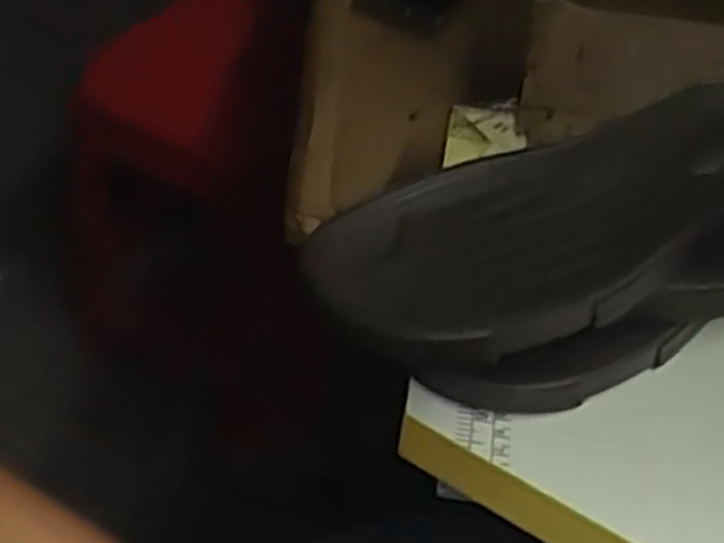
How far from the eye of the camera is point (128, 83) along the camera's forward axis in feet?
3.925

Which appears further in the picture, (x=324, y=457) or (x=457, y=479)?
(x=324, y=457)

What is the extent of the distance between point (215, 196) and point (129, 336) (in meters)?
0.440

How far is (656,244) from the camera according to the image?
0.424 m

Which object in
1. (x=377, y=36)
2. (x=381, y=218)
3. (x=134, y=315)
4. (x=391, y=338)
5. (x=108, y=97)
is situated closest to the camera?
(x=391, y=338)

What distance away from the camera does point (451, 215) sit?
0.430 m

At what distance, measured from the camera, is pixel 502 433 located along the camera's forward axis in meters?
0.436

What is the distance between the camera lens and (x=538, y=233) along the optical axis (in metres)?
0.418

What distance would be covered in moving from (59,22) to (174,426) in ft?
2.139

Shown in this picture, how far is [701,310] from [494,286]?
12.7 cm

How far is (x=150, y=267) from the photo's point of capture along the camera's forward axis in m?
1.363

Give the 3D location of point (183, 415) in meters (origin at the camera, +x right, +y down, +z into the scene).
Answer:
(-0.288, 0.233, 1.474)

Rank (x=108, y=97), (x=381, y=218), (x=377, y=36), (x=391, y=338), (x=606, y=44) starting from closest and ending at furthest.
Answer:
(x=391, y=338), (x=381, y=218), (x=606, y=44), (x=377, y=36), (x=108, y=97)

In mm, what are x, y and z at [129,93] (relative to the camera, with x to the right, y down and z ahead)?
(-302, -232, 1192)

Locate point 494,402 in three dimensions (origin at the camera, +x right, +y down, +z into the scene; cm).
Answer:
(6.4, 6.3, 43.7)

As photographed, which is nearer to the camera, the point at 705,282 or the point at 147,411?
the point at 705,282

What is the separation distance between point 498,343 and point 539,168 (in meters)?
0.107

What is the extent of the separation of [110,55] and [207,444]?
0.643 m

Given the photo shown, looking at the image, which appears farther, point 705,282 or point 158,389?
point 158,389

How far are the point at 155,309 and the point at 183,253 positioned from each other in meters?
0.125

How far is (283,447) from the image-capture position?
145.1 cm

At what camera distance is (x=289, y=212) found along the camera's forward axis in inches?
26.70

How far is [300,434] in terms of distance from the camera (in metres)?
1.430
